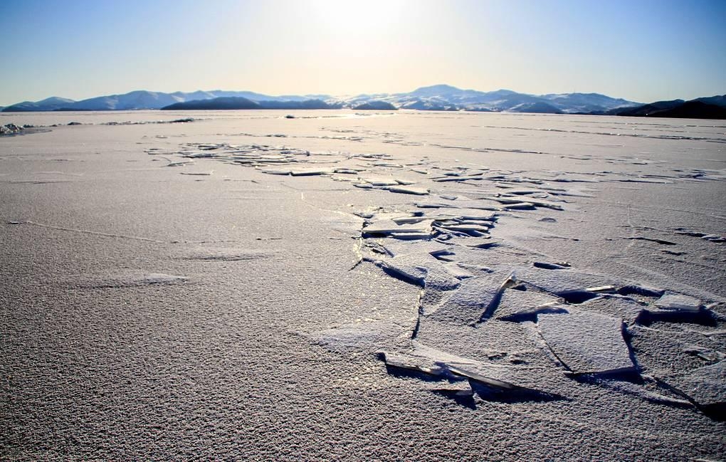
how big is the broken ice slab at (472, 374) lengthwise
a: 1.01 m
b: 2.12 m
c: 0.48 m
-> a
